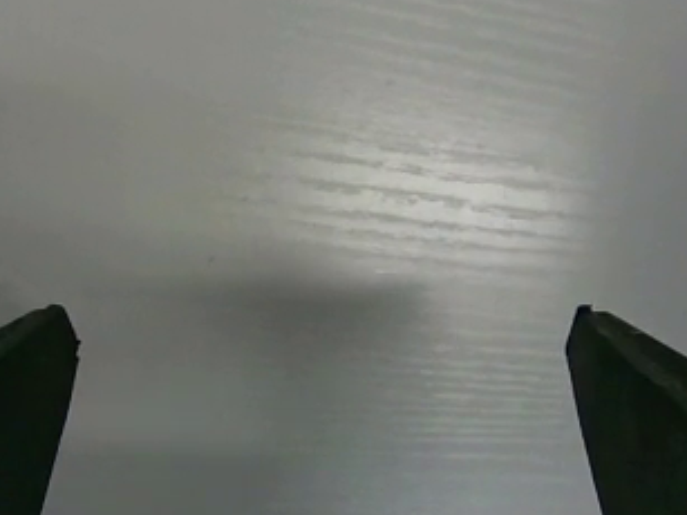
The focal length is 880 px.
[INFO] more remote of the spot at (x=623, y=363) and the spot at (x=354, y=128): the spot at (x=354, y=128)
[INFO] the spot at (x=204, y=79) depth estimate: 7 in
[INFO] measured depth of the spot at (x=334, y=146): 8 in
[INFO] lens-to-spot at (x=535, y=408) distance: 8 in
[INFO] the spot at (x=95, y=352) z-depth: 7 in
[INFO] sensor-to-spot at (x=578, y=153) distance: 8 in
[INFO] distance the spot at (x=204, y=79) to the spot at (x=535, y=408): 4 in
